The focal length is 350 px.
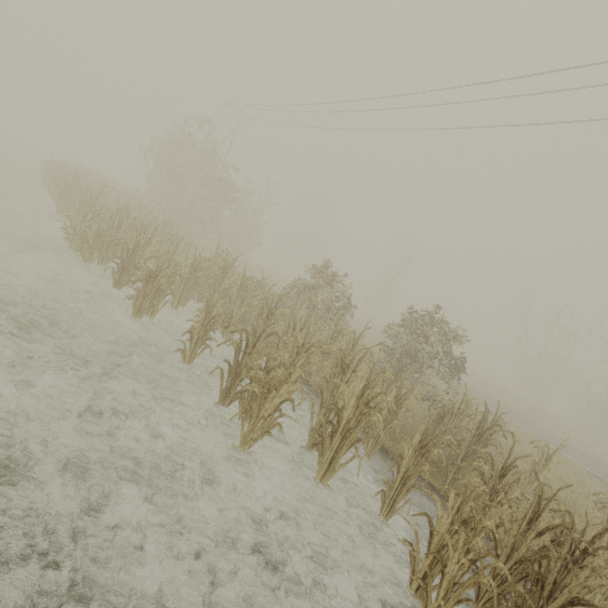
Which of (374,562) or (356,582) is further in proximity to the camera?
(374,562)

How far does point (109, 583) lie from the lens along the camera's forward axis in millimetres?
2400

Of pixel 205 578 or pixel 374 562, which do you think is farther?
pixel 374 562

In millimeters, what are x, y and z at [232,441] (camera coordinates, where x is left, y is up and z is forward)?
(1003, -1902, 4750)

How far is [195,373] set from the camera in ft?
20.4

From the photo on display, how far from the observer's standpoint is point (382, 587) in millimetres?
3607

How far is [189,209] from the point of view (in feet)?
71.5

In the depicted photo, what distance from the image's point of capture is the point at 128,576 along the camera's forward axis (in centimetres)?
251

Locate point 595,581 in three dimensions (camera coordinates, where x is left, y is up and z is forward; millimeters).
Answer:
(-2649, -2528, 3282)

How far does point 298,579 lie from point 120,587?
156 cm

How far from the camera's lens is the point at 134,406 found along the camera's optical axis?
4441 millimetres

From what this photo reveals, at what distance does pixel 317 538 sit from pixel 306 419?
8.98ft

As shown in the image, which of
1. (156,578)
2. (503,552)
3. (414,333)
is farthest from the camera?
(414,333)

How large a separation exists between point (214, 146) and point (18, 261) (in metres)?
16.9

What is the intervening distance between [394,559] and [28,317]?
20.2 feet

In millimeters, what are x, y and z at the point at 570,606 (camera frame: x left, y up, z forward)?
(-2488, -2830, 3362)

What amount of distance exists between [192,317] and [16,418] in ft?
19.7

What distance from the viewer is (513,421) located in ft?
51.6

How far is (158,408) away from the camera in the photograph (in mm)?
4651

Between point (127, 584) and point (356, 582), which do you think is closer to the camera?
point (127, 584)

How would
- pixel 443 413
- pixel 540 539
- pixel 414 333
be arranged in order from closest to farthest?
pixel 540 539 < pixel 443 413 < pixel 414 333

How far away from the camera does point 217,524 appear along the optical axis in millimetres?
3338

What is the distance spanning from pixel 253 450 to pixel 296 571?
1726 millimetres
